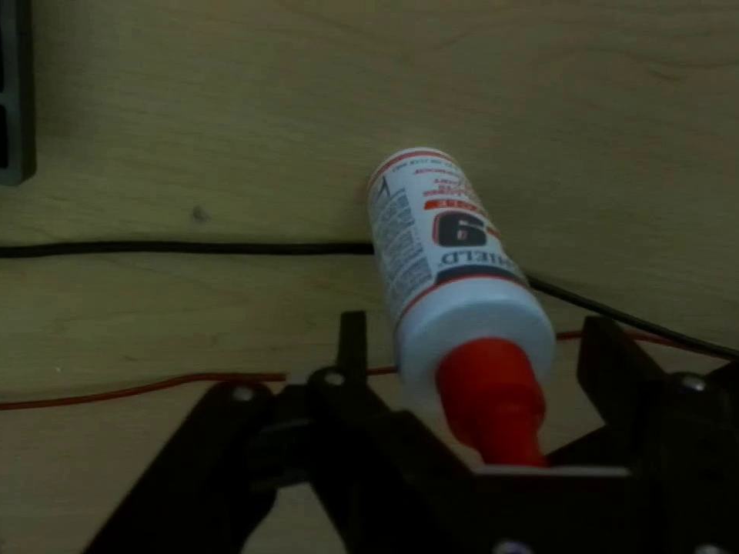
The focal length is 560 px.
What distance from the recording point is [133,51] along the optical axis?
0.19 meters

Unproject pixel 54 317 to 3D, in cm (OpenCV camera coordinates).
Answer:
(-13.6, 1.8, 24.7)

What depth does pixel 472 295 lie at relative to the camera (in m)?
0.14

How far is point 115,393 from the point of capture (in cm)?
27.2

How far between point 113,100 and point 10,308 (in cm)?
10.7

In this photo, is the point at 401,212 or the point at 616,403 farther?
the point at 401,212

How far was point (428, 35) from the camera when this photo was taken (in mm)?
196

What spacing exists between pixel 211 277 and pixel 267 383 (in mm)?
66

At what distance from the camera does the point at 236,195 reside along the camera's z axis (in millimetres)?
223

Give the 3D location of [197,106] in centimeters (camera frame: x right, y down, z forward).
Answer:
(-6.1, -6.1, 20.3)

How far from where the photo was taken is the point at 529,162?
8.88 inches

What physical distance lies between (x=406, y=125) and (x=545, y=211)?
0.07 m

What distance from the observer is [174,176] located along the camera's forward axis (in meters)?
0.22

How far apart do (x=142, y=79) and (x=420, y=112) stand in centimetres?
9.9

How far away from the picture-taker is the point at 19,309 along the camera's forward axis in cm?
24.3

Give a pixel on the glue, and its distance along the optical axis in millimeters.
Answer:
(416, 224), 172 millimeters

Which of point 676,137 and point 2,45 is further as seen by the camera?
point 676,137
